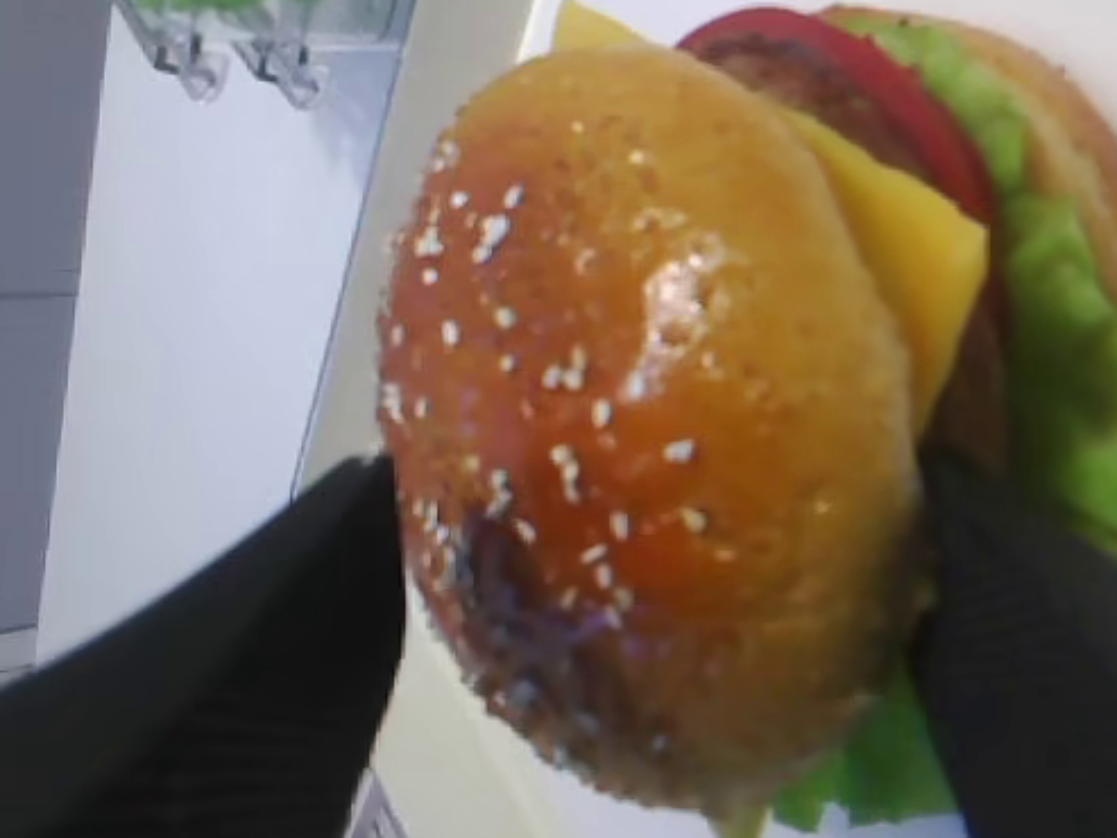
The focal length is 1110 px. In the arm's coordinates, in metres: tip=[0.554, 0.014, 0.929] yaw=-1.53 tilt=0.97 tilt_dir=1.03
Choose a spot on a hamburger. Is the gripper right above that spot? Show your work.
Hamburger: pixel (658, 440)
Going straight down, the gripper lands at: (646, 574)
Offset right in the image ~ 0.025 m
Offset up in the image ~ 0.015 m
Image right, in the arm's axes = (cos(yaw), sin(yaw)) = (cos(-1.53), sin(-1.53)) = (0.041, -0.999)
Image up, in the arm's axes = (-sin(yaw), cos(yaw)) = (0.999, 0.041)
Move = offset right * image right + offset up * image up = 0.025 * (0.041, -0.999) + 0.015 * (0.999, 0.041) = (0.016, -0.024) m
Target = tip + move = (0.554, 0.014) + (0.016, -0.024) = (0.570, -0.010) m
Length of the move = sqrt(0.016**2 + (-0.024)**2) = 0.029 m
Lined up (within 0.02 m)? 0.029 >= 0.02, so no
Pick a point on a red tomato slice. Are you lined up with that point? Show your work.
Red tomato slice: pixel (862, 78)
Going straight down, the gripper lands at: (646, 574)
Offset right in the image ~ 0.014 m
Offset up in the image ~ 0.055 m
Image right, in the arm's axes = (cos(yaw), sin(yaw)) = (cos(-1.53), sin(-1.53)) = (0.041, -0.999)
Image up, in the arm's axes = (-sin(yaw), cos(yaw)) = (0.999, 0.041)
Move = offset right * image right + offset up * image up = 0.014 * (0.041, -0.999) + 0.055 * (0.999, 0.041) = (0.056, -0.012) m
Target = tip + move = (0.554, 0.014) + (0.056, -0.012) = (0.610, 0.002) m
Length of the move = sqrt(0.056**2 + (-0.012)**2) = 0.057 m
Lined up (within 0.02 m)? 0.057 >= 0.02, so no
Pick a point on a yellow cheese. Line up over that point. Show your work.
Yellow cheese: pixel (907, 259)
Going straight down, the gripper lands at: (646, 574)
Offset right in the image ~ 0.030 m
Offset up in the image ~ 0.032 m
Image right, in the arm's axes = (cos(yaw), sin(yaw)) = (cos(-1.53), sin(-1.53)) = (0.041, -0.999)
Image up, in the arm's axes = (-sin(yaw), cos(yaw)) = (0.999, 0.041)
Move = offset right * image right + offset up * image up = 0.030 * (0.041, -0.999) + 0.032 * (0.999, 0.041) = (0.033, -0.029) m
Target = tip + move = (0.554, 0.014) + (0.033, -0.029) = (0.587, -0.015) m
Length of the move = sqrt(0.033**2 + (-0.029)**2) = 0.044 m
Lined up before the move (within 0.02 m)? 0.044 >= 0.02, so no
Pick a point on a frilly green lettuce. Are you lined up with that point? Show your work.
Frilly green lettuce: pixel (1088, 395)
Going straight down, the gripper lands at: (646, 574)
Offset right in the image ~ 0.028 m
Offset up in the image ~ 0.019 m
Image right, in the arm's axes = (cos(yaw), sin(yaw)) = (cos(-1.53), sin(-1.53)) = (0.041, -0.999)
Image up, in the arm's axes = (-sin(yaw), cos(yaw)) = (0.999, 0.041)
Move = offset right * image right + offset up * image up = 0.028 * (0.041, -0.999) + 0.019 * (0.999, 0.041) = (0.020, -0.027) m
Target = tip + move = (0.554, 0.014) + (0.020, -0.027) = (0.574, -0.013) m
Length of the move = sqrt(0.020**2 + (-0.027)**2) = 0.034 m
Lined up (within 0.02 m)? 0.034 >= 0.02, so no
